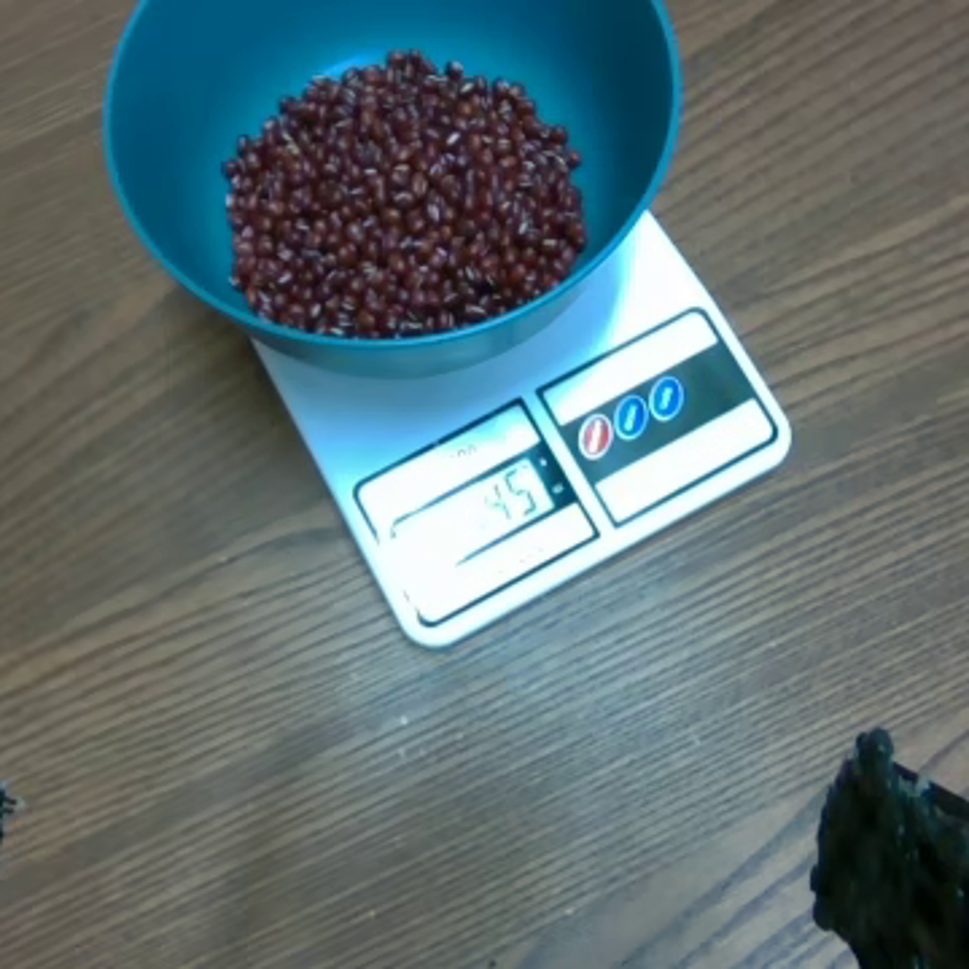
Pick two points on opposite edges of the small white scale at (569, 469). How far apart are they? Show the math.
Physical size ≈ 15.1 cm
Edge pixels: (339, 504), (717, 308)
Apparent size = sqrt((717 - 339)^2 + (504 - 308)^2) = 426 px
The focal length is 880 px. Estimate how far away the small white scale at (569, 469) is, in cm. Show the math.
Depth = focal length * physical size / apparent size = 880 * 15.1 / 426 = 31.2 cm
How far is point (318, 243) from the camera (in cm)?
29.4
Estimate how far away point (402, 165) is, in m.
0.298
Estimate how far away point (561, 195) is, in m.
0.298
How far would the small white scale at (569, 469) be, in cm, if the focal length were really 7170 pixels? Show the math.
Depth = focal length * physical size / apparent size = 7170 * 15.1 / 426 = 254.1 cm
